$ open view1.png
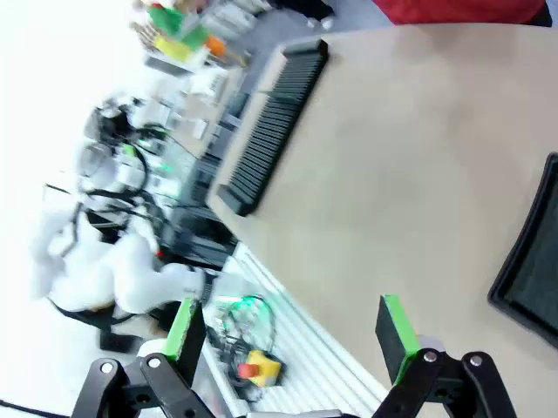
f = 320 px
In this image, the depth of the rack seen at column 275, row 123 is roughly seven hundred seventy-seven millimetres.
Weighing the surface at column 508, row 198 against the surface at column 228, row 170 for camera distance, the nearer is the surface at column 508, row 198.
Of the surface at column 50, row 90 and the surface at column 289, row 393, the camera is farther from the surface at column 50, row 90.
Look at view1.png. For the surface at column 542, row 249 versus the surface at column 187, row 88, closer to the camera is the surface at column 542, row 249.
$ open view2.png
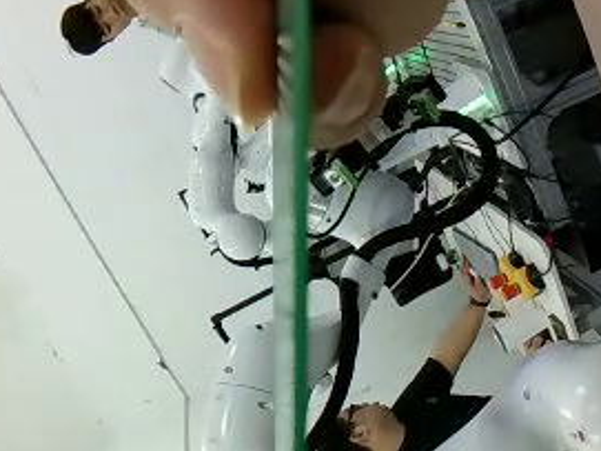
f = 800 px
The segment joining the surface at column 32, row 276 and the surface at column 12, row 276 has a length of one hundred thirty-four millimetres.
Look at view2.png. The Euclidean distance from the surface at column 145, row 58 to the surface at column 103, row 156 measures six hundred sixty millimetres.
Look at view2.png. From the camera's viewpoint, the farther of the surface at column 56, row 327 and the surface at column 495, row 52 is the surface at column 56, row 327.
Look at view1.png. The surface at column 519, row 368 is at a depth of two hundred forty-two millimetres.
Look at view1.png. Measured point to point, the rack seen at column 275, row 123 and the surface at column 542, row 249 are six hundred sixty-one millimetres apart.
